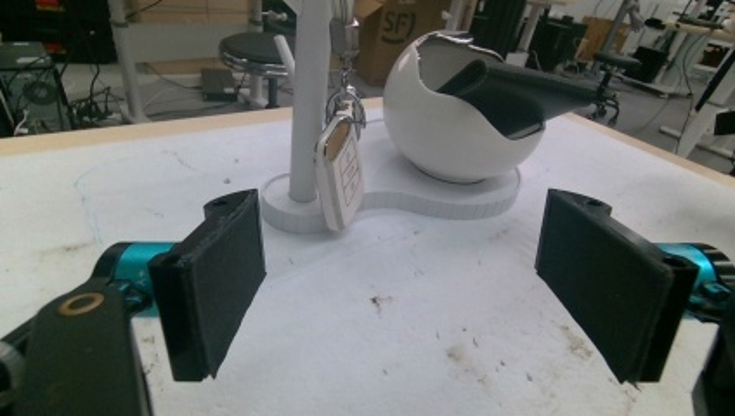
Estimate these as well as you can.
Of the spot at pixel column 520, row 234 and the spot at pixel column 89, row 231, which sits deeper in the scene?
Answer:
spot at pixel column 520, row 234
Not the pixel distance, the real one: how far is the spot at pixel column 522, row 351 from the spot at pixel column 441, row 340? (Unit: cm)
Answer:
5
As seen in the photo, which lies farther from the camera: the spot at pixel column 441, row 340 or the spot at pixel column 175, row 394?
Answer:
spot at pixel column 441, row 340
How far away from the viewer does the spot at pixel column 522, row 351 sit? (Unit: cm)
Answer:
20
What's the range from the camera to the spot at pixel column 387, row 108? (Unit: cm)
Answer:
31
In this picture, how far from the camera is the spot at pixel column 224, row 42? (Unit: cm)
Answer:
109
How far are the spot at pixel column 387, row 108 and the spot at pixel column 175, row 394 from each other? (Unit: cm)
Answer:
24
